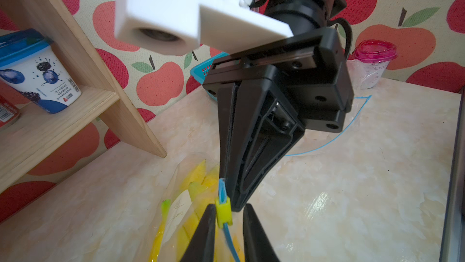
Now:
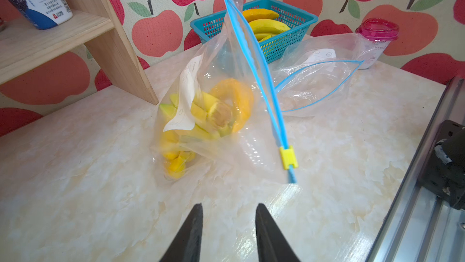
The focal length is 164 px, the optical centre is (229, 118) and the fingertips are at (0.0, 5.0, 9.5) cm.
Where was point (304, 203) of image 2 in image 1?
[338, 260]
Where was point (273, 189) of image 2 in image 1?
[299, 245]
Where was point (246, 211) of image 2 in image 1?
out of view
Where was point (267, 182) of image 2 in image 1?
[290, 237]
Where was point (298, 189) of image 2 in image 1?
[327, 242]
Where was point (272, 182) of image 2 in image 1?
[296, 237]
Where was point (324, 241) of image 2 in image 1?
out of view
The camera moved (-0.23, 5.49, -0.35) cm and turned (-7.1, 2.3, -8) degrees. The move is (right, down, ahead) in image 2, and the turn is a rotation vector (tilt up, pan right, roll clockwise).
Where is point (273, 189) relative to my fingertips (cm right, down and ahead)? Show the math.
Match in image 1: (299, 245)
Lens distortion: small, but non-square pixels can throw off triangulation
Estimated depth ≈ 31.0 cm
Right of the camera ≈ 8.3 cm
Down from the camera ≈ 12.7 cm
From the fingertips = (right, down, depth) − fingertips = (8.3, 12.7, 31.0) − (0.0, 5.0, 9.5) = (8.3, 7.7, 21.5) cm
Is that point where the fingertips would close? no
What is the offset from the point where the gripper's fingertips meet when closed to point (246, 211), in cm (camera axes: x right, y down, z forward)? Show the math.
Match in image 1: out of view, so can't triangulate
Estimated depth ≈ 29.0 cm
Right of the camera ≈ 2.9 cm
Down from the camera ≈ 15.5 cm
From the fingertips = (right, down, depth) − fingertips = (2.9, 15.5, 29.0) − (0.0, 5.0, 9.5) = (2.9, 10.5, 19.5) cm
Is that point where the fingertips would close? no
